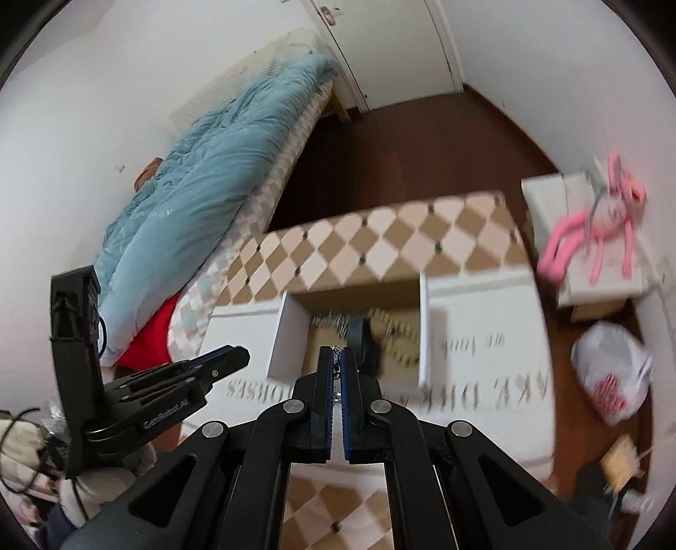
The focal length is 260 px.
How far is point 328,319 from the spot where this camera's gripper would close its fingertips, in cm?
24.4

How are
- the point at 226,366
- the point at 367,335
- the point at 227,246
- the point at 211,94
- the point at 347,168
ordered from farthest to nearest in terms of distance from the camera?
the point at 211,94 > the point at 347,168 > the point at 227,246 > the point at 367,335 > the point at 226,366

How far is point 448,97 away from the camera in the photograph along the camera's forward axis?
60.08 inches

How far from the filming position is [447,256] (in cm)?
35.0

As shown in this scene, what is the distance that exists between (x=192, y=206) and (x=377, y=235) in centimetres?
43.2

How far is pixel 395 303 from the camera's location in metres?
0.33

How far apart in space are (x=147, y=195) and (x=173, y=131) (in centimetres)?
132.1

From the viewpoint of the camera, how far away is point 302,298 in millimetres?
349

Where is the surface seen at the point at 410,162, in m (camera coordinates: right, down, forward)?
(0.400, -0.668, 1.234)

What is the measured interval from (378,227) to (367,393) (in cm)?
38.1

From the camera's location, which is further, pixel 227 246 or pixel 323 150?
pixel 323 150

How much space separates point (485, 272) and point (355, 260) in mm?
202

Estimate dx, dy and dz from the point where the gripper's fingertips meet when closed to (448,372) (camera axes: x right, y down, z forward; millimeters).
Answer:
(129, 61, 141)

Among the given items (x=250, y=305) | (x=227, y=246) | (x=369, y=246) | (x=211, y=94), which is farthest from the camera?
(x=211, y=94)

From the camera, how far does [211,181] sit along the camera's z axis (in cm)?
56.7

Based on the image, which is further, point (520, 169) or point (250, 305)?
point (520, 169)

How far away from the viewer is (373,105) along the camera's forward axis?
1809 mm

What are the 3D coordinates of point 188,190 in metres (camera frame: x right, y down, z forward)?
(-0.371, -0.246, 0.550)

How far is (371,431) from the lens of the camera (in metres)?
0.07

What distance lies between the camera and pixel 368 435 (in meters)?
0.07

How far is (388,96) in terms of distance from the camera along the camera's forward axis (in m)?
1.71

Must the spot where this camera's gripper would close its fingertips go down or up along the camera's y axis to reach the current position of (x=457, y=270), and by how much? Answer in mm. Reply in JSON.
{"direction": "up", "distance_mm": 61}

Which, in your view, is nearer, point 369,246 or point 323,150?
point 369,246

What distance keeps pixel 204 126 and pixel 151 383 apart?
2056mm

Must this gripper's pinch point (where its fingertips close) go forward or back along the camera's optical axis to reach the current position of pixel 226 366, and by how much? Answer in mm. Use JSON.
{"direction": "forward", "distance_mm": 50}

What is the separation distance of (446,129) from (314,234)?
137.8cm

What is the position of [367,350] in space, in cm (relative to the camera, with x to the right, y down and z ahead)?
(3.6, 7.1, 28.8)
